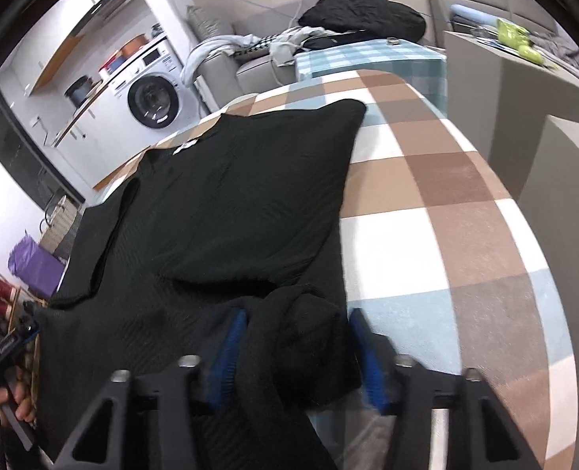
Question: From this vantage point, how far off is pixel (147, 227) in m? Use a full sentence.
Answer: The range from the camera to pixel (147, 227) is 0.264 meters.

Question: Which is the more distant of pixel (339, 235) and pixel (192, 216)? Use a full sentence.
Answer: Of pixel (339, 235) and pixel (192, 216), the more distant from the viewpoint is pixel (192, 216).

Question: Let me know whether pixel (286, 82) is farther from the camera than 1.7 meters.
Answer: no

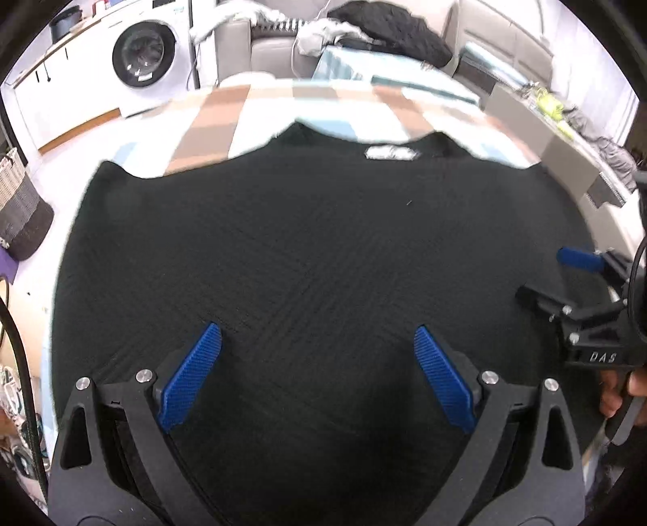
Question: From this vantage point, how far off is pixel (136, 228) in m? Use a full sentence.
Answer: The range from the camera to pixel (136, 228) is 0.158 meters.

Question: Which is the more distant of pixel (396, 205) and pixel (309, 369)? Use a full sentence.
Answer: Of pixel (396, 205) and pixel (309, 369), the more distant from the viewpoint is pixel (396, 205).

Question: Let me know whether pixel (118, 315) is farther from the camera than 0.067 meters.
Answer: yes

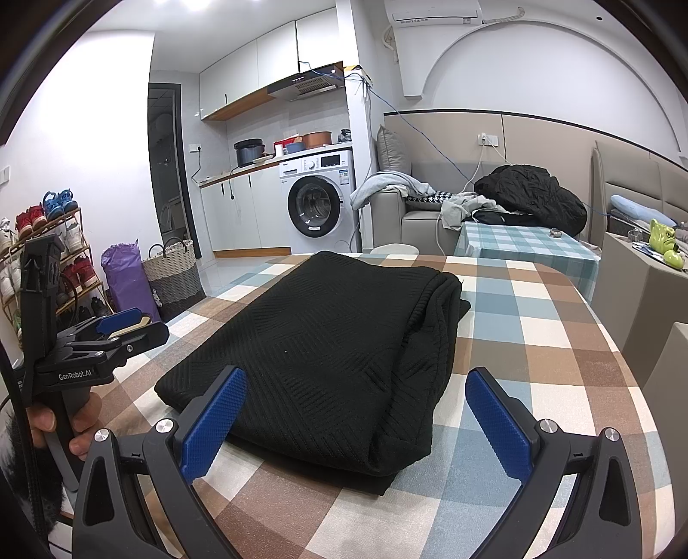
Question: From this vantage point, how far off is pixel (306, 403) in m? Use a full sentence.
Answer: The range from the camera to pixel (306, 403) is 0.175 meters.

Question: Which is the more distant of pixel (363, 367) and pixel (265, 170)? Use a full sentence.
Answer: Of pixel (363, 367) and pixel (265, 170), the more distant from the viewpoint is pixel (265, 170).

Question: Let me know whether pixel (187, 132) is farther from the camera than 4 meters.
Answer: no

